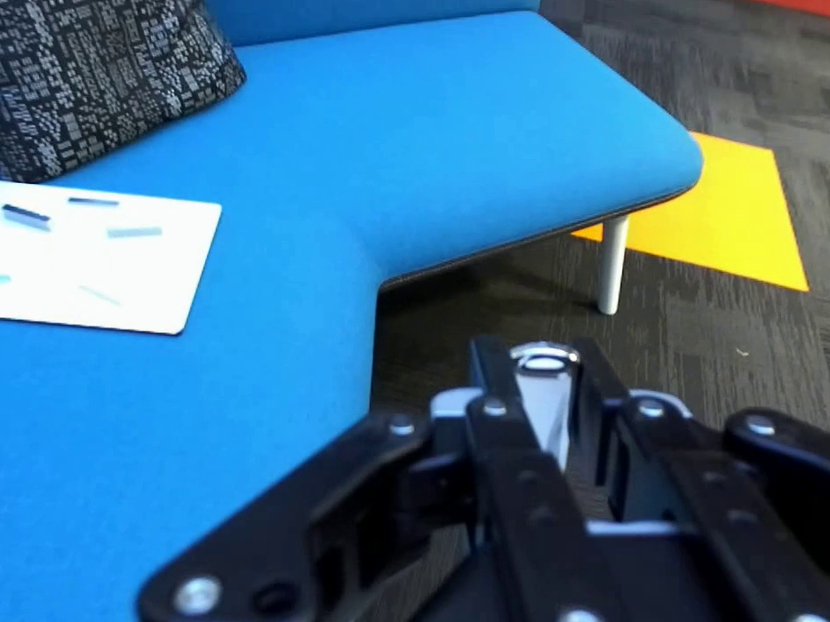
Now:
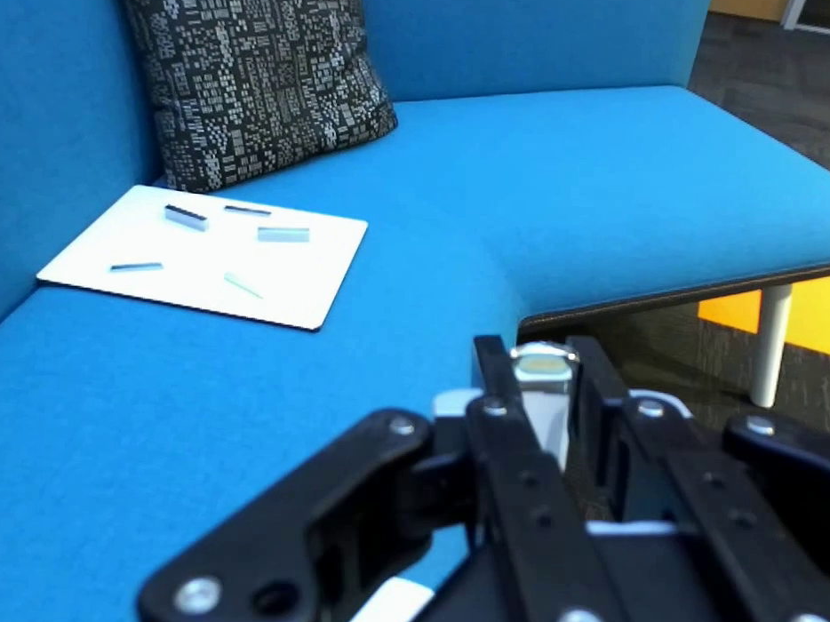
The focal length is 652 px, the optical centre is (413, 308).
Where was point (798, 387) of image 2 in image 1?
[638, 292]
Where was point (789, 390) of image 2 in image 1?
[630, 296]
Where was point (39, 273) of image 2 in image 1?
out of view
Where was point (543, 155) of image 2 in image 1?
[395, 106]
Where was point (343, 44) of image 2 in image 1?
[175, 3]
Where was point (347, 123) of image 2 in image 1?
[190, 89]
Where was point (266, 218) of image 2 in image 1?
[113, 209]
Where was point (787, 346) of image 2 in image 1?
[630, 253]
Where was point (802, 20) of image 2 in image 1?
out of view
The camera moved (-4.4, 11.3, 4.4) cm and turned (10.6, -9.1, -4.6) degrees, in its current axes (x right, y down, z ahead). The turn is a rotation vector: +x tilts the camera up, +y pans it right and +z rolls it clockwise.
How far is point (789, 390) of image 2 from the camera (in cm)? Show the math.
In image 1: (630, 296)
Lens distortion: small
With the camera's turn undone = (630, 296) rotated by (-10.6, 9.1, 4.6) degrees = (753, 445)
Disparity in y = 445 − 390 = 55 px
Pixels from centre = 445 − 308 = 137 px
Depth = (focal length × move down − pixels from centre × move ahead) / disparity = (652 × 11.3 − 137 × 4.4) / 55 = (7367.6 − 602.8) / 55 = 6764.8 / 55 = 123.0 cm
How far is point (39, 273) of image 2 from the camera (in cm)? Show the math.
In image 1: out of view, so can't triangulate
Estimated depth ≈ 64.6 cm
